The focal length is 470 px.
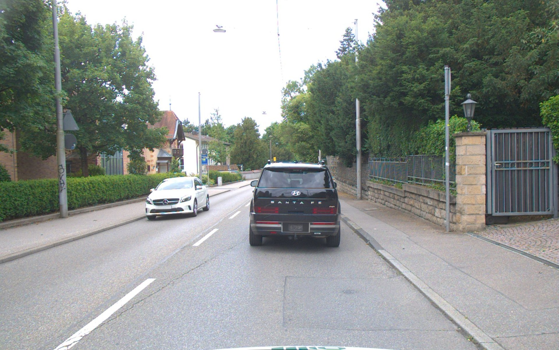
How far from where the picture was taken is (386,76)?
13.5 m

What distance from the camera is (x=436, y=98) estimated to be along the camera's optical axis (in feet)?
42.3

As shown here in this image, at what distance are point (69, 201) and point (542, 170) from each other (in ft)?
55.2

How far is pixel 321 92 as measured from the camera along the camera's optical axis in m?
29.6

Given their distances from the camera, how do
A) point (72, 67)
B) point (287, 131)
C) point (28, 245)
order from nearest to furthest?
point (28, 245)
point (72, 67)
point (287, 131)

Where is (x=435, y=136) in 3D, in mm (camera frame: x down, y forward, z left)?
(-866, 12085, -3904)

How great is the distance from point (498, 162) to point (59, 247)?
1016cm

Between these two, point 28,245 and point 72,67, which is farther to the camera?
point 72,67

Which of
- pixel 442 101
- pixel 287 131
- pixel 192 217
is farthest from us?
pixel 287 131

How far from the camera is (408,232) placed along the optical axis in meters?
10.9

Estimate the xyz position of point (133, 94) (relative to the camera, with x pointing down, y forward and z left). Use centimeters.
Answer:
(-439, 2779, 891)

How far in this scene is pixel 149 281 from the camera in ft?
21.5

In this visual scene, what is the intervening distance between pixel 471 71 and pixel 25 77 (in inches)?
532

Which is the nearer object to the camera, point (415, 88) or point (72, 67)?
point (415, 88)

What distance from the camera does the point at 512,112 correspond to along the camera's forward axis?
1336 cm

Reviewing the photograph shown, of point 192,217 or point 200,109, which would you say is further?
point 200,109

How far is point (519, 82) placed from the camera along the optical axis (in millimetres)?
11231

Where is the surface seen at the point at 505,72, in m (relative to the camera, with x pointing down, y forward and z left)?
(-2.48, 12.31, -5.79)

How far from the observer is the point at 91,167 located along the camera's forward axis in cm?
3227

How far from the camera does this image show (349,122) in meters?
23.5

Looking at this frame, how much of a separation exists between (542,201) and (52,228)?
1333 cm

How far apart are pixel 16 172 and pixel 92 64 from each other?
7.76m

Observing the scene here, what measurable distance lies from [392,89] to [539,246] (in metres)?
6.39
